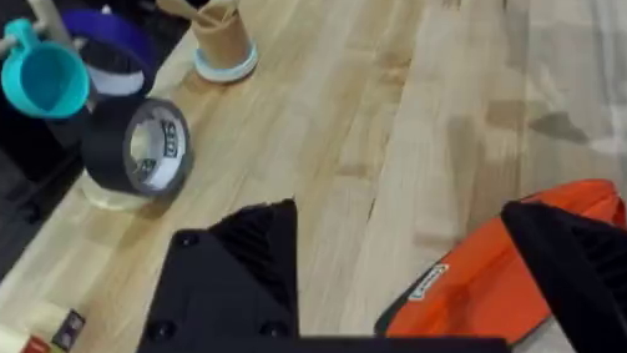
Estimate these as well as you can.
Operator: The point at (18, 240) is less than 310 cm from camera, true?
Robot: yes
Operator: Give me the range from the camera to the point at (167, 213).
Robot: The z-distance from the camera to the point at (167, 213) is 45.8 cm.
Operator: From the camera, how far is the point at (71, 139)?
Robot: Looking through the camera, the point at (71, 139) is about 165.3 cm away.
Operator: Say the depth of the point at (414, 95).
Robot: The point at (414, 95) appears at a camera distance of 54.4 cm.
Operator: Next, the distance between the bag at (501, 280) and the point at (99, 79).
Robot: A string stretched from the bag at (501, 280) to the point at (99, 79) would measure 40.0 cm.
Operator: How far from the point at (18, 240) is the point at (160, 256)?
Robot: The estimated distance from the point at (18, 240) to the point at (160, 256) is 130.7 cm.
